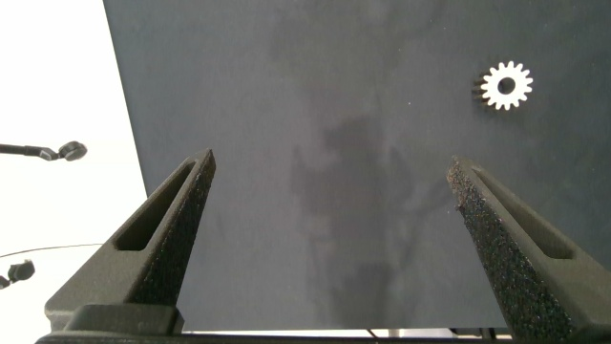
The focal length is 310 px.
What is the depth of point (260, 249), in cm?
37.3
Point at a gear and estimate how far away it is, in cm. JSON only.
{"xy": [510, 75], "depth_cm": 27.5}
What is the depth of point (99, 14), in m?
0.348
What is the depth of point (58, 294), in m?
0.065
